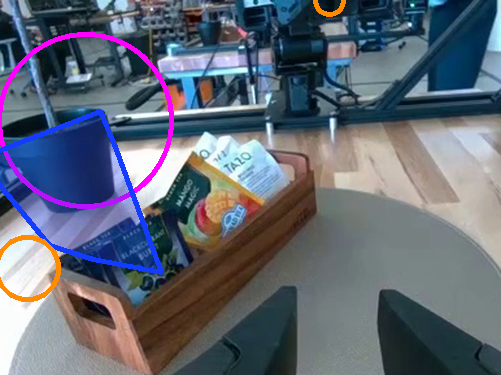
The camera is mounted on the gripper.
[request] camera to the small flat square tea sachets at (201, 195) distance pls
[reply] 0.349 m
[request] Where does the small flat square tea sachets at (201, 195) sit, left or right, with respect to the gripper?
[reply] left
